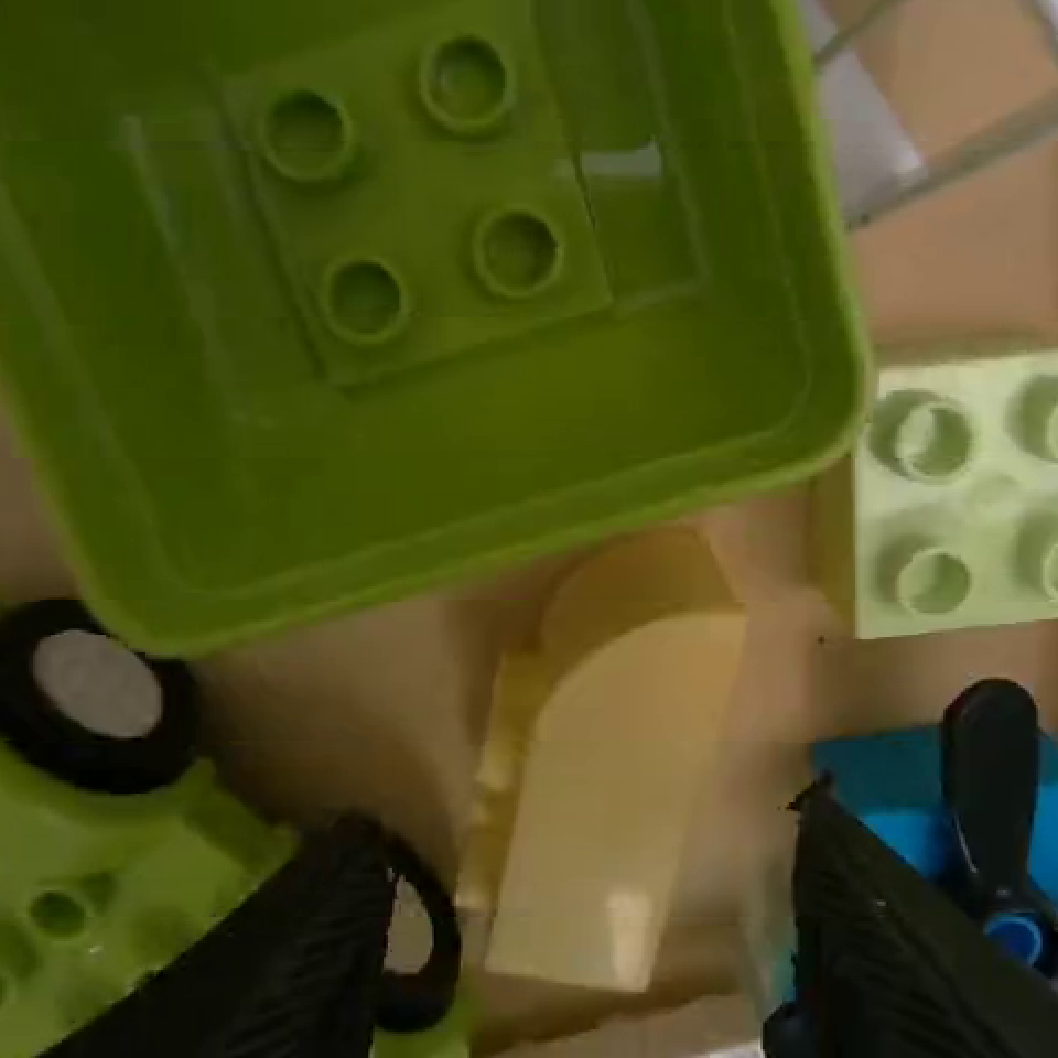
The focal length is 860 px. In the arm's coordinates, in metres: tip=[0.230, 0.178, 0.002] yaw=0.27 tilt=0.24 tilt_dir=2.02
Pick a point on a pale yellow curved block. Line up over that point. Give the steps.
Pale yellow curved block: at (618, 796)
Going straight down, the gripper lands at: (591, 849)
Gap right in the picture ~ 0.003 m
Gap up in the picture ~ 0.007 m
Picture right, in the arm's axes = (cos(yaw), sin(yaw)) = (cos(0.27), sin(0.27)) = (0.964, 0.267)
Picture up, in the arm's axes = (-sin(yaw), cos(yaw)) = (-0.267, 0.964)
Move = gap right * picture right + gap up * picture up = 0.003 * (0.964, 0.267) + 0.007 * (-0.267, 0.964) = (0.001, 0.008) m
Goal = tip + move = (0.230, 0.178) + (0.001, 0.008) = (0.231, 0.186) m
Length of the move = sqrt(0.001**2 + 0.008**2) = 0.008 m
Lined up before the move (within 0.02 m)? 0.008 < 0.02, so yes
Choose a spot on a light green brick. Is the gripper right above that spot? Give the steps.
Light green brick: at (997, 486)
Going straight down, the gripper lands at: (591, 849)
Gap right in the picture ~ 0.045 m
Gap up in the picture ~ 0.038 m
Picture right, in the arm's axes = (cos(yaw), sin(yaw)) = (cos(0.27), sin(0.27)) = (0.964, 0.267)
Picture up, in the arm's axes = (-sin(yaw), cos(yaw)) = (-0.267, 0.964)
Move = gap right * picture right + gap up * picture up = 0.045 * (0.964, 0.267) + 0.038 * (-0.267, 0.964) = (0.033, 0.049) m
Goal = tip + move = (0.230, 0.178) + (0.033, 0.049) = (0.263, 0.227) m
Length of the move = sqrt(0.033**2 + 0.049**2) = 0.059 m
Lined up (within 0.02 m)? 0.059 >= 0.02, so no
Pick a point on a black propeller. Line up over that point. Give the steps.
Black propeller: at (997, 838)
Going straight down, the gripper lands at: (591, 849)
Gap right in the picture ~ 0.049 m
Gap up in the picture ~ -0.004 m
Picture right, in the arm's axes = (cos(yaw), sin(yaw)) = (cos(0.27), sin(0.27)) = (0.964, 0.267)
Picture up, in the arm's axes = (-sin(yaw), cos(yaw)) = (-0.267, 0.964)
Move = gap right * picture right + gap up * picture up = 0.049 * (0.964, 0.267) + (-0.004) * (-0.267, 0.964) = (0.048, 0.009) m
Goal = tip + move = (0.230, 0.178) + (0.048, 0.009) = (0.278, 0.187) m
Length of the move = sqrt(0.048**2 + 0.009**2) = 0.049 m
Lined up before the move (within 0.02 m)? 0.049 >= 0.02, so no
